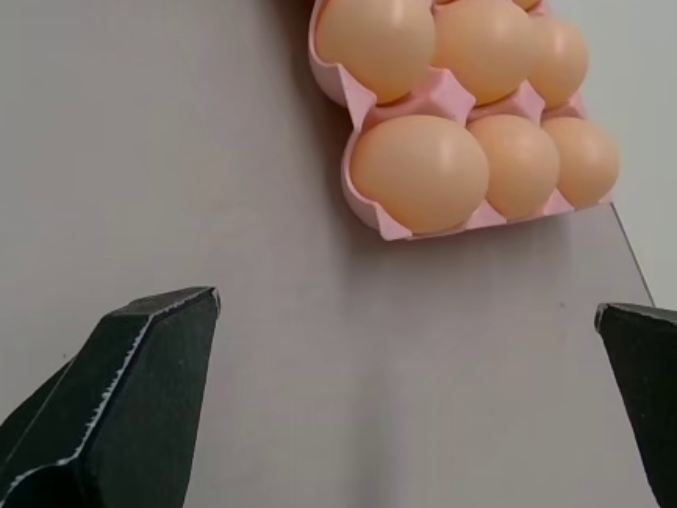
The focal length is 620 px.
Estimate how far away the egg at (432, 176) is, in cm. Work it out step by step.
True size ≈ 4.3 cm
Endpoints: (370, 129), (475, 208)
Size in pixels = sqrt((475 - 370)^2 + (208 - 129)^2) = 131 px
Distance from the camera = focal length * true size / size in pixels = 620 * 4.3 / 131 = 20.4 cm
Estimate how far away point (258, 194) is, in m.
0.20
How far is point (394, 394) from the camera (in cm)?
20.3
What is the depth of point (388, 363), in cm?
20.7
